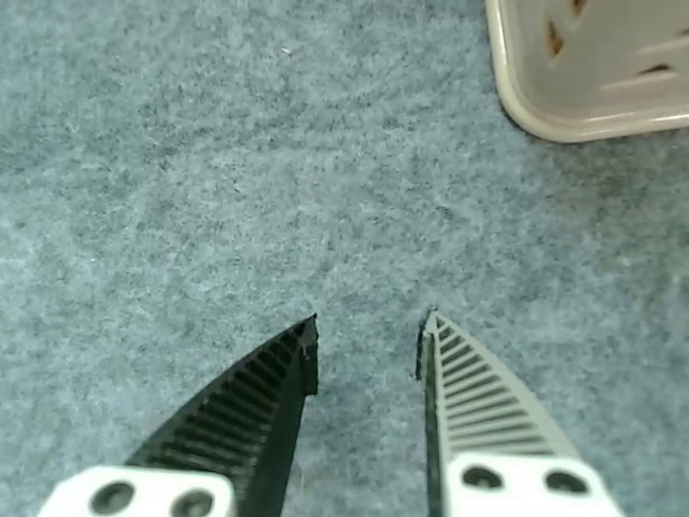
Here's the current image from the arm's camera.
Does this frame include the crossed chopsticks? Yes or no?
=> no
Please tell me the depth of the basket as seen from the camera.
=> The basket sits about 4.4 inches away.
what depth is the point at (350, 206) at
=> Approximately 5.1 inches.
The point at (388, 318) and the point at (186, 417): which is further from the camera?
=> The point at (388, 318) is the more distant one.
